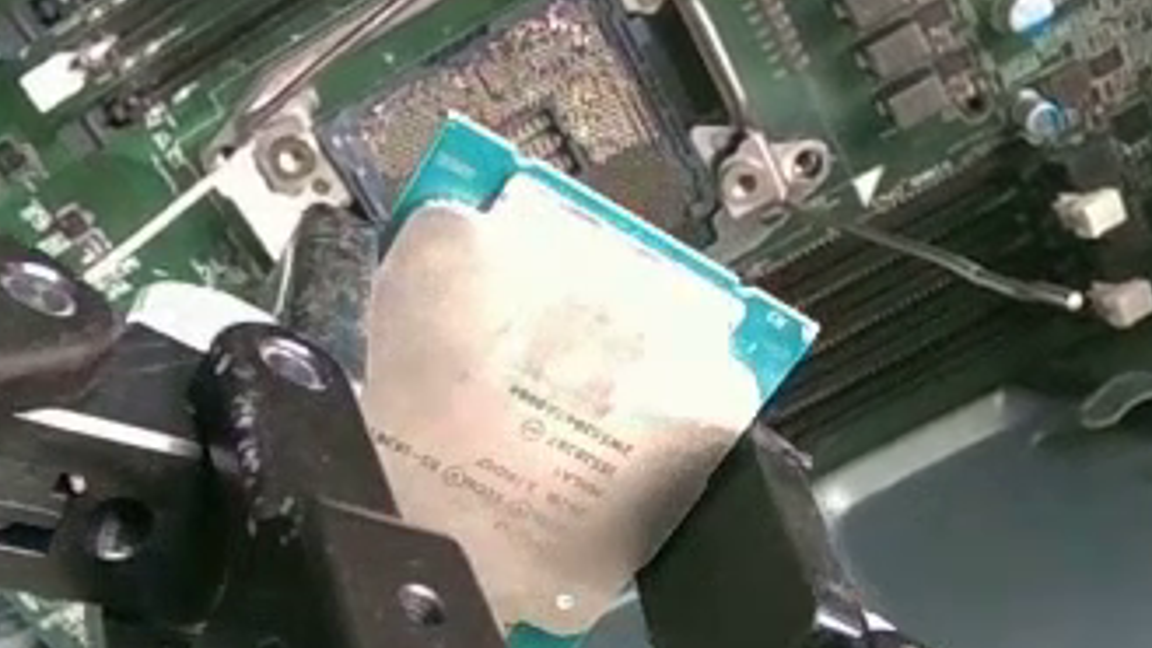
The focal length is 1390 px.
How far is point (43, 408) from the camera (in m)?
0.103
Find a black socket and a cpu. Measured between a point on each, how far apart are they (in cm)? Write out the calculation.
Black socket: at (537, 110), depth ≈ 25.4 cm
Cpu: at (558, 418), depth ≈ 13.9 cm
Offset across the image ≈ 6.1 cm
Depth offset = 25.4 − 13.9 = 11.5 cm
Distance = √(offset across the image² + depth offset²) = √(6.1² + 11.5²) = 13.0 cm
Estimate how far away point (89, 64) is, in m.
0.241
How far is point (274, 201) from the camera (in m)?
0.256
